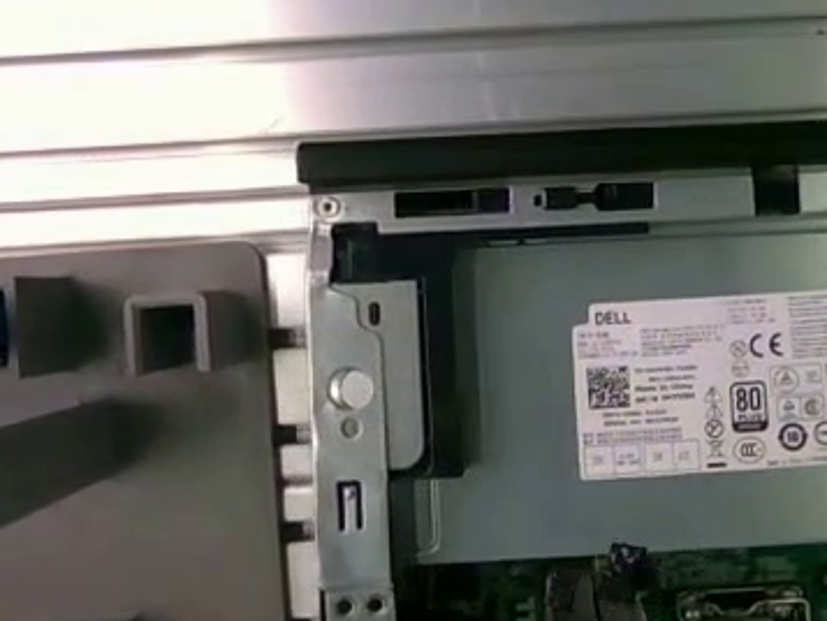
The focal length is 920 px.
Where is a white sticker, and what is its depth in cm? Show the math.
Pixel: (714, 383)
Edge pixels: (729, 298), (739, 469)
Size in pixels = √((739 − 729)² + (469 − 298)²) = 171 px
Physical size ≈ 4.2 cm
Depth = focal length × physical size ÷ size in pixels = 920 × 4.2 ÷ 171 = 22.6 cm
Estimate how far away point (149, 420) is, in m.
0.369
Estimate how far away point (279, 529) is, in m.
0.371
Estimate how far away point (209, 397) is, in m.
0.371
